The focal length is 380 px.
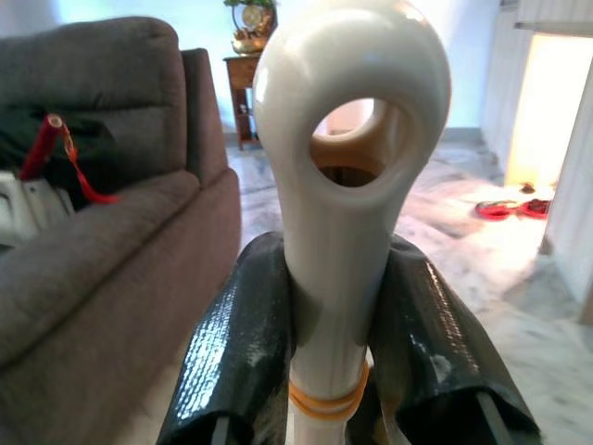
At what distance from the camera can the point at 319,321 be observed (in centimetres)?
8.2

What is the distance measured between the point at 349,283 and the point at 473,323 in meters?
0.023

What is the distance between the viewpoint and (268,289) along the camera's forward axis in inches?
2.76

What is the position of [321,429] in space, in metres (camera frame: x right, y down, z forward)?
(0.006, 0.060, 0.110)

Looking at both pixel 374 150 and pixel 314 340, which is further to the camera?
pixel 314 340

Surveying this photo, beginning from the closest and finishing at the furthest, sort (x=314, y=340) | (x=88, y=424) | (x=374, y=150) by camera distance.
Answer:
(x=374, y=150) < (x=314, y=340) < (x=88, y=424)

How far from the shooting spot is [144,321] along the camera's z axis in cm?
87.8

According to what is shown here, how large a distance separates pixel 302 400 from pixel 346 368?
0.068 ft

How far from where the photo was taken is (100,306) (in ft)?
2.627

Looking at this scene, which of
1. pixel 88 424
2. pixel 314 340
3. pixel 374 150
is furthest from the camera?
pixel 88 424

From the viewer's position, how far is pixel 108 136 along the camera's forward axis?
36.20 inches

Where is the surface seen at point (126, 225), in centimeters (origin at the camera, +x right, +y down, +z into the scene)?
(-38.9, 0.7, 84.3)

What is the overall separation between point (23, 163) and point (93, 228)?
0.256m

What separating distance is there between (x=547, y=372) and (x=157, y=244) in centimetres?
104.9

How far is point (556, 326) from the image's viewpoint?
3.746 feet

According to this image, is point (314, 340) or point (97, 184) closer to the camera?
point (314, 340)

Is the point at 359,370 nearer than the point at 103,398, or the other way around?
the point at 359,370

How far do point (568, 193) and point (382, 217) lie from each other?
151.8cm

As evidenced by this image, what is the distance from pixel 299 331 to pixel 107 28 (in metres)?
1.130

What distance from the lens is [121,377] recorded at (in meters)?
0.841

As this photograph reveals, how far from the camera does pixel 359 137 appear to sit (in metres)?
0.065

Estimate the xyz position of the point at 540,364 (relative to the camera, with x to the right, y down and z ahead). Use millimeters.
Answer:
(646, 382, 1016)

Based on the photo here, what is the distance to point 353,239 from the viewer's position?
0.066m
